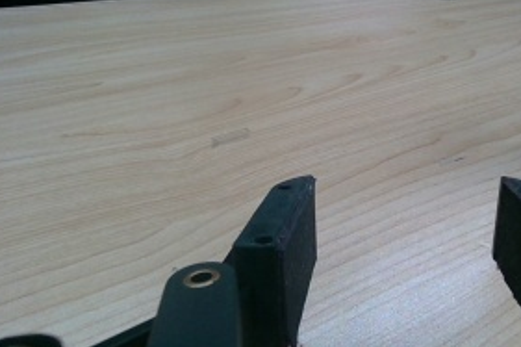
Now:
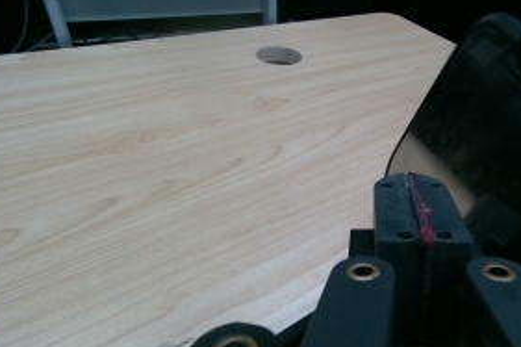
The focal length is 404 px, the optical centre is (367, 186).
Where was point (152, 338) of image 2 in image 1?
[434, 154]
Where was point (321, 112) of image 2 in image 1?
[497, 30]
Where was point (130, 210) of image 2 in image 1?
[375, 81]
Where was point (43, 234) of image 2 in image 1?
[318, 91]
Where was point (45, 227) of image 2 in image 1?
[317, 87]
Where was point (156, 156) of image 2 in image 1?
[376, 51]
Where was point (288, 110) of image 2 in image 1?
[467, 28]
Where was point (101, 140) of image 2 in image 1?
[328, 40]
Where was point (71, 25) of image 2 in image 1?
hidden
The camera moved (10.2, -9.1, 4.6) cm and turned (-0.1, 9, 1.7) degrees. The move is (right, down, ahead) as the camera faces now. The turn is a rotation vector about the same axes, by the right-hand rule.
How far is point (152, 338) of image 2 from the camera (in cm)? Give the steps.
Same point in image 1: (434, 154)
Lens distortion: small
Corrected for the turn = (434, 154) rotated by (0.1, -9, -1.7) degrees = (369, 153)
Parallax in x = 369 - 152 = 217 px
Pixels from centre = 369 - 367 = 2 px
Depth = (focal length × move right - pixels from centre × move ahead) / parallax = (404 × 10.2 - 2 × 4.6) / 217 = (4120.8 - 9.2) / 217 = 4111.6 / 217 = 18.9 cm
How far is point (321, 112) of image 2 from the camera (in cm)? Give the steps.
Same point in image 1: (497, 30)
Lens distortion: small
Corrected for the turn = (497, 30) rotated by (0.1, -9, -1.7) degrees = (425, 32)
Parallax in x = 425 - 321 = 104 px
Pixels from centre = 425 - 367 = 58 px
Depth = (focal length × move right - pixels from centre × move ahead) / parallax = (404 × 10.2 - 58 × 4.6) / 104 = (4120.8 - 266.8) / 104 = 3854 / 104 = 37.1 cm
